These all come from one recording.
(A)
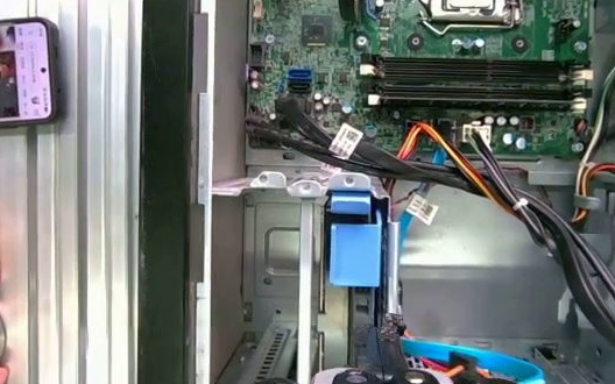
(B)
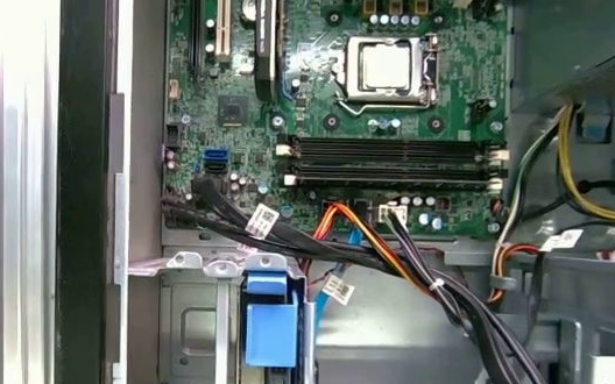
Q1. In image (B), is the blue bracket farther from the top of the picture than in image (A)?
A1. Yes

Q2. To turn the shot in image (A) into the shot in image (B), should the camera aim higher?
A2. Yes

